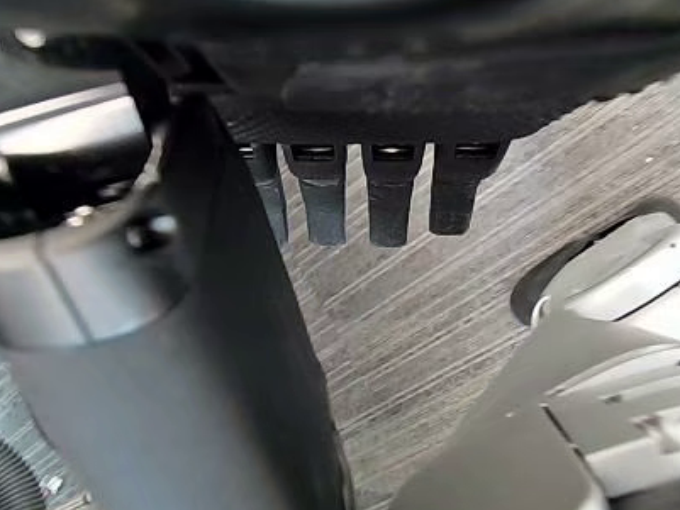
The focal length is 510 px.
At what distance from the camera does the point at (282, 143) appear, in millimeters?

101 millimeters.

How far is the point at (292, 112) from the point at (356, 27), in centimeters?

3.2 centimeters.

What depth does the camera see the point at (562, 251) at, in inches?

22.9 inches.

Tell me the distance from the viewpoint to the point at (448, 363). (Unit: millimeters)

645 millimeters.

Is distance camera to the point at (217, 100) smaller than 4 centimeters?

No.

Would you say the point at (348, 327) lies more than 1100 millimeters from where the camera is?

No.

